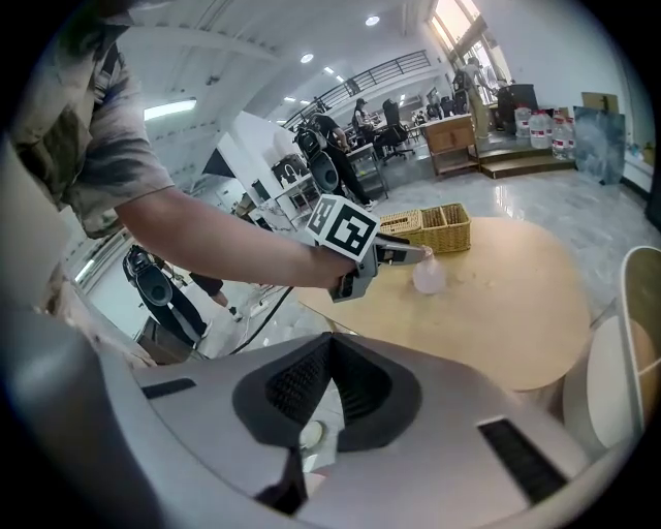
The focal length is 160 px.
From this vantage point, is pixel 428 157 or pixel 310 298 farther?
pixel 428 157

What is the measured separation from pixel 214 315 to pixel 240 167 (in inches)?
131.82

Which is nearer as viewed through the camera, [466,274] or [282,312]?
[466,274]

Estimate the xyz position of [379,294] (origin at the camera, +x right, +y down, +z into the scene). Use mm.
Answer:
(134, 99, 428)

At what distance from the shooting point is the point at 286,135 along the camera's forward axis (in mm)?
3516

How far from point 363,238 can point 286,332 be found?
1197 millimetres

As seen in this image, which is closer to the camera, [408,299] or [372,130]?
[408,299]

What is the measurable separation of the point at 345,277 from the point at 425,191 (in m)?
2.160

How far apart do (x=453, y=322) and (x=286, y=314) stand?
129.4 centimetres

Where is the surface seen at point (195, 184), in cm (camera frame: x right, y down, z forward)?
(-455.7, -253.2, 395.2)

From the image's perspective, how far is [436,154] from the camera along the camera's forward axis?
5.557ft

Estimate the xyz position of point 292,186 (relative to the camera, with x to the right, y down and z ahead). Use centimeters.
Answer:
(-64.5, -120.9, 239.6)

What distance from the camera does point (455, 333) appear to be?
0.252m

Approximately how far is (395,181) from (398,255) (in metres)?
2.649

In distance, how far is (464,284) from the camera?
0.313m

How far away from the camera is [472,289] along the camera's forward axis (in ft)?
0.957

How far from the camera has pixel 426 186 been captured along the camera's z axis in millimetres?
1885

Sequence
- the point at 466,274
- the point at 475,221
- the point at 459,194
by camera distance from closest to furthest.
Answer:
the point at 466,274 < the point at 475,221 < the point at 459,194

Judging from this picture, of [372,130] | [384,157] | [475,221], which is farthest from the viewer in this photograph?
[372,130]

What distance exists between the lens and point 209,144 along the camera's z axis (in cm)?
258.9

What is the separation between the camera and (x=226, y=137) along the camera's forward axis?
273.8 cm

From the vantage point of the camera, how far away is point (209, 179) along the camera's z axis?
14.436ft

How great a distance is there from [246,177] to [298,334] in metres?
3.899
